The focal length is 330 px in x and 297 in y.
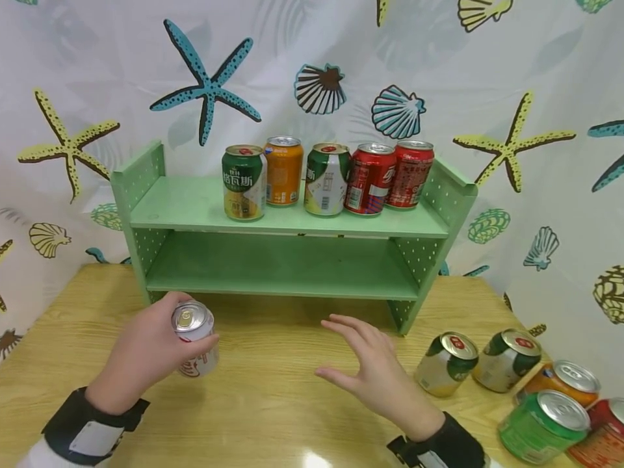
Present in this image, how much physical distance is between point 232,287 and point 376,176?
0.319 metres

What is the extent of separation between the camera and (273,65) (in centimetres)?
53.8

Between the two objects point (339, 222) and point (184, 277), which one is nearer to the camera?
point (339, 222)

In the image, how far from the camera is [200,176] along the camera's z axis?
0.620 meters

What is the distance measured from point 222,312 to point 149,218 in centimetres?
29.5

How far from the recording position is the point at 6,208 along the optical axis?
506 mm

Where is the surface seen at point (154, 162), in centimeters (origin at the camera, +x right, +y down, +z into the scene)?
(-29.5, -14.9, 58.2)

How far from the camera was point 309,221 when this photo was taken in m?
0.521

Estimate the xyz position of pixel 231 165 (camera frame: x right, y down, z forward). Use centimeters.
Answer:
(-11.1, -10.5, 44.2)

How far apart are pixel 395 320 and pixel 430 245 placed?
0.672 ft

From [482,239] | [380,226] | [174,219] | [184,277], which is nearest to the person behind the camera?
[174,219]

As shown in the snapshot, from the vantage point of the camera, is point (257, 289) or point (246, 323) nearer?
point (257, 289)

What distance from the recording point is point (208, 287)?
56.2 centimetres

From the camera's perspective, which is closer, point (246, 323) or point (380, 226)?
point (380, 226)

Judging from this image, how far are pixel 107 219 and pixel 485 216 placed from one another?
2.698 ft

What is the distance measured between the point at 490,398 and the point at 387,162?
18.36 inches

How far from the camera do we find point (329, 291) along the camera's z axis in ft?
1.982

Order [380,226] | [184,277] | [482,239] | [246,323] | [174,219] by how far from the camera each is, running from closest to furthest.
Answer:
[174,219], [380,226], [184,277], [246,323], [482,239]

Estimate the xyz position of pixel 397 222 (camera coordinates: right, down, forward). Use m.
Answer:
(0.135, -0.021, 0.546)

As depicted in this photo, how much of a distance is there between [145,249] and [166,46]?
0.376 metres

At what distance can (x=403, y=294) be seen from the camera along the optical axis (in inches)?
23.75

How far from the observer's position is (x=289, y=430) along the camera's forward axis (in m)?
0.478

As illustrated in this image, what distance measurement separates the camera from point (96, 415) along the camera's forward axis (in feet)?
0.978
